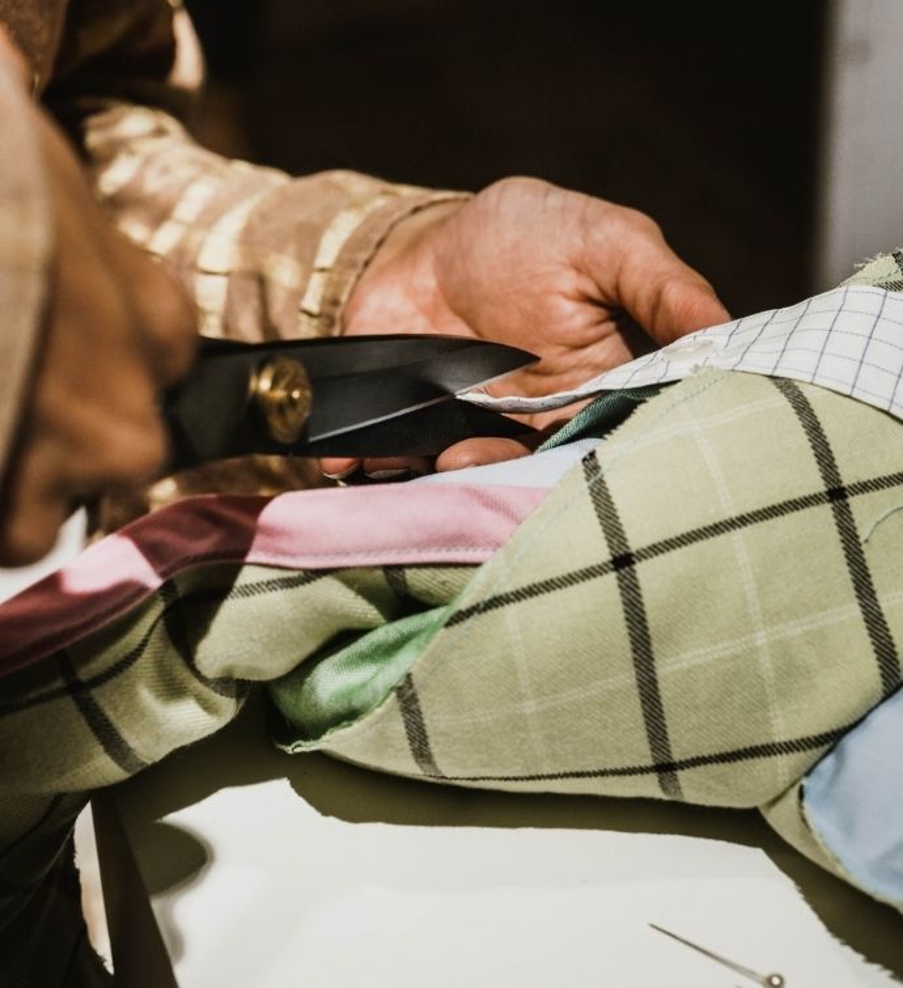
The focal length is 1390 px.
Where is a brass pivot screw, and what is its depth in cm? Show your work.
Pixel: (282, 398)
Opposite edges: (276, 357), (288, 444)
Size in the image = √((288 - 276)² + (444 - 357)²) = 88 px
Actual size ≈ 2.6 cm
Depth = focal length · actual size / size in the image = 1390 · 2.6 / 88 = 41.1 cm
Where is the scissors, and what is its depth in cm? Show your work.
Pixel: (335, 397)
Opposite edges: (162, 410), (534, 360)
Size in the image = √((534 - 162)² + (410 - 360)²) = 375 px
Actual size ≈ 11.6 cm
Depth = focal length · actual size / size in the image = 1390 · 11.6 / 375 = 43.0 cm
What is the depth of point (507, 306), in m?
0.623
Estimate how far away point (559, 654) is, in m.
0.403
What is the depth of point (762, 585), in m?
0.402
